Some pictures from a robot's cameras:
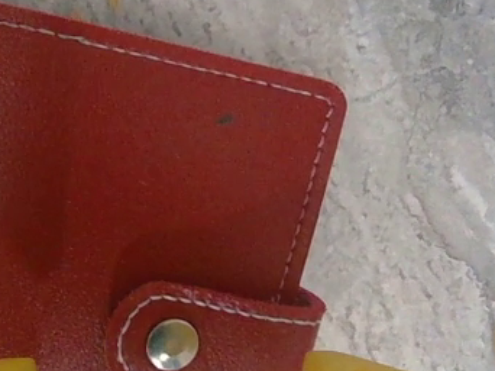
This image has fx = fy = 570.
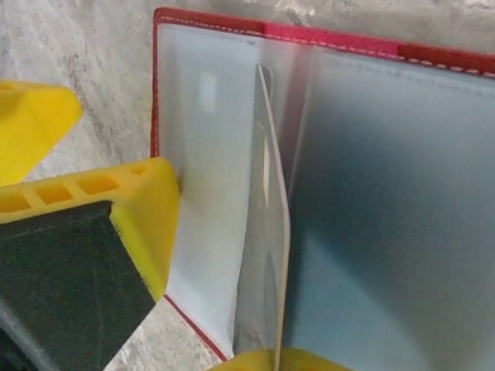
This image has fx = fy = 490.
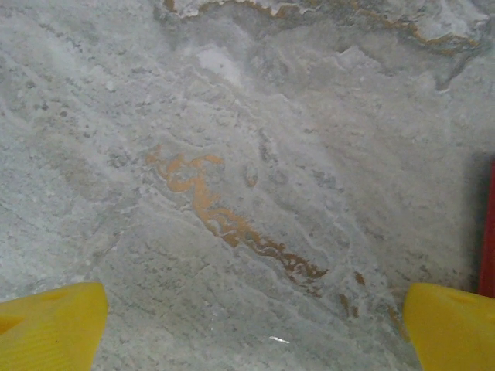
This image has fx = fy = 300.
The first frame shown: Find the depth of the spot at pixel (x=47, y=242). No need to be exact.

4 inches

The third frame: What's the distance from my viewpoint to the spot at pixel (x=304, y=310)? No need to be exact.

4 inches

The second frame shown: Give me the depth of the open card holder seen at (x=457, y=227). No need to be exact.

3 inches

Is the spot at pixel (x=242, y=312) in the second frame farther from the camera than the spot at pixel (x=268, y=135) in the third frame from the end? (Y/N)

Y

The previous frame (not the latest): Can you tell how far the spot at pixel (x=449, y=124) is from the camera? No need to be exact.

3 inches

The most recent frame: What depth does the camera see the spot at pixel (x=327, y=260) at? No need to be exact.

4 inches

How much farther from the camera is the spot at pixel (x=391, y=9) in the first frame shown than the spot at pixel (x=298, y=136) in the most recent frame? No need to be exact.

1 inch

